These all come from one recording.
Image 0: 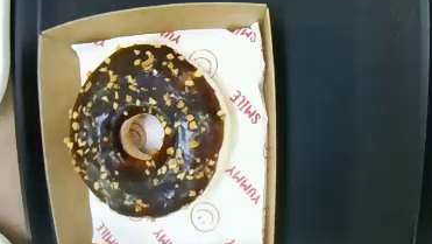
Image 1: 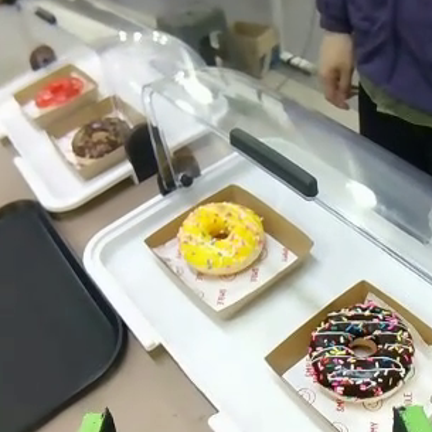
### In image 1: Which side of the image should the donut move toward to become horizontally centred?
left

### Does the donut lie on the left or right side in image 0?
left

